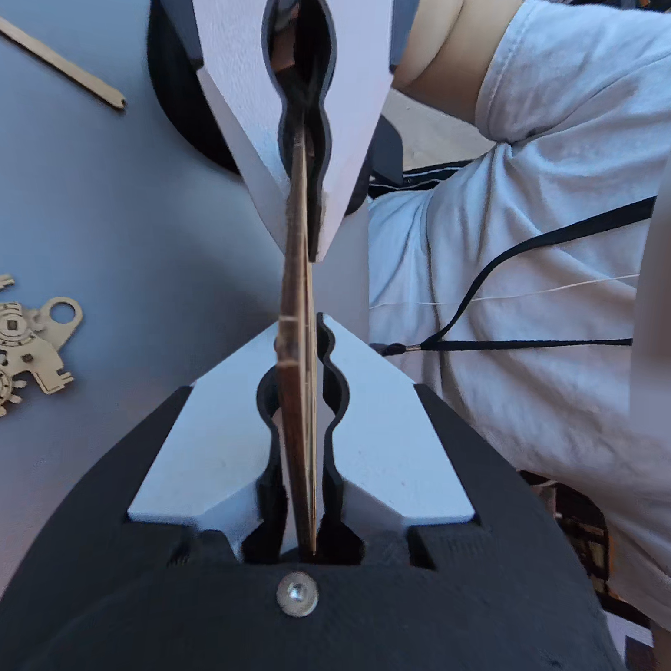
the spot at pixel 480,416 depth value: 351 mm.
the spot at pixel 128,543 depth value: 56 mm.
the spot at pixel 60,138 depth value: 163 mm.
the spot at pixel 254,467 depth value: 71 mm.
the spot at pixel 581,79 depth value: 330 mm.
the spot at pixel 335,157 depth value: 120 mm.
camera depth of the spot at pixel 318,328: 125 mm.
